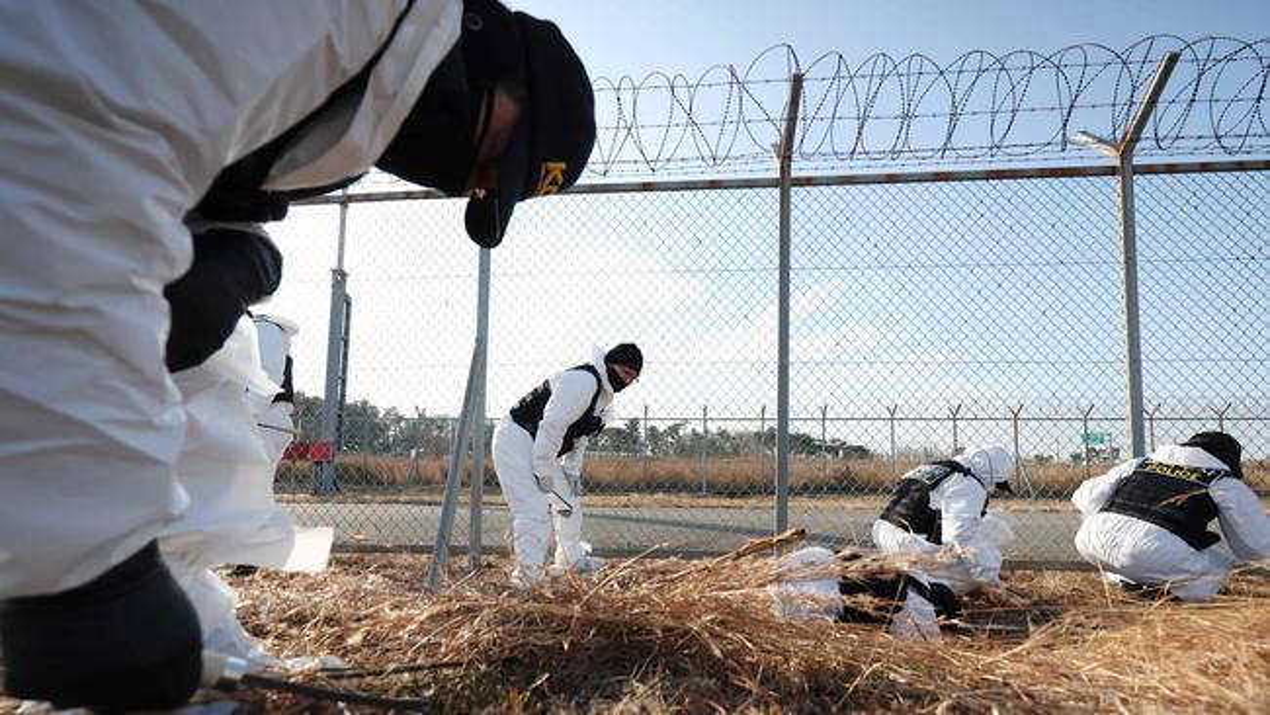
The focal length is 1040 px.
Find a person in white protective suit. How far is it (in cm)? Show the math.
Position in the image: (237, 479)
Edges: (229, 655), (245, 319)
Apparent span = √((245 - 229)² + (655 - 319)²) = 336 px
Real span ≈ 96.9 cm
Depth = focal length × real span / apparent span = 1040 × 96.9 / 336 = 299.9 cm
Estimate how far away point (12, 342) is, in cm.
183.9
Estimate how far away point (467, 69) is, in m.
2.44
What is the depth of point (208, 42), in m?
1.96
